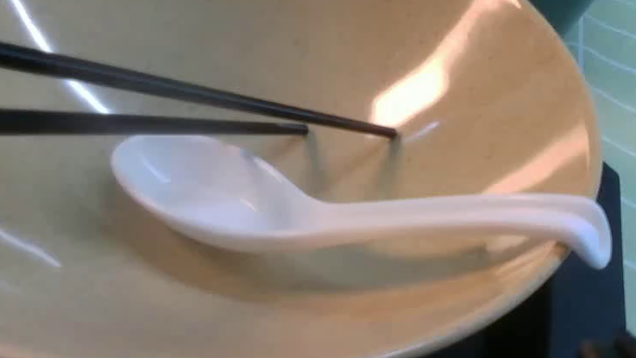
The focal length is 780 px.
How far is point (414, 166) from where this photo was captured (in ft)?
0.802

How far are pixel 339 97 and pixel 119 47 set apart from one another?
7.7 cm

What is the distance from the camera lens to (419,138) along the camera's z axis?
25.0 cm

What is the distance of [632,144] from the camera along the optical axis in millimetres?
353

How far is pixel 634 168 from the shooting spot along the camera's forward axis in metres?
0.340

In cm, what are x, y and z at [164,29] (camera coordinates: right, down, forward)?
(-5.3, -5.2, 28.2)

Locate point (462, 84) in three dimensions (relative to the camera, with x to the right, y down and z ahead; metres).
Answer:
(0.046, -0.030, 0.245)

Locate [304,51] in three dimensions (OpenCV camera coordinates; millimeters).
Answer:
(-5, -45, 279)

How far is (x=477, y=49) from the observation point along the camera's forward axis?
0.799 feet

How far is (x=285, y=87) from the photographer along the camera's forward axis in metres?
0.280

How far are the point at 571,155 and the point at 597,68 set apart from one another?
0.229m

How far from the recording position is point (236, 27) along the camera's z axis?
283 mm

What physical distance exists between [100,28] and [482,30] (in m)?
0.130

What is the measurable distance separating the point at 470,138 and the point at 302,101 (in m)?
0.069

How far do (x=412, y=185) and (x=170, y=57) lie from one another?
101mm

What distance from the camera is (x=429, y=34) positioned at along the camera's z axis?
258mm

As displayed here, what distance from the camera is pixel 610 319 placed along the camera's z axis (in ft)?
0.738

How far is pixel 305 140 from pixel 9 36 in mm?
99
